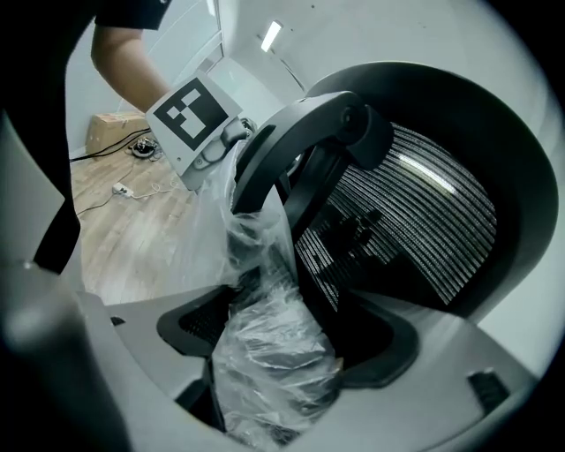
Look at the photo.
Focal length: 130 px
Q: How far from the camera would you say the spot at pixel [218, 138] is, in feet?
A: 0.4
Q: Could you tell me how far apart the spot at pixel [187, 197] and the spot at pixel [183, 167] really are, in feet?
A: 6.4
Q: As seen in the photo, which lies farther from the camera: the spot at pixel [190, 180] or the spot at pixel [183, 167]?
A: spot at pixel [190, 180]
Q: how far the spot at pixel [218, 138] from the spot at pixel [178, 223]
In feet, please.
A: 5.0
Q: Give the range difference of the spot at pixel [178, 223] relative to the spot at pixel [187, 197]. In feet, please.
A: -1.2
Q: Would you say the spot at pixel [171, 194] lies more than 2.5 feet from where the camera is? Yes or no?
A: Yes.
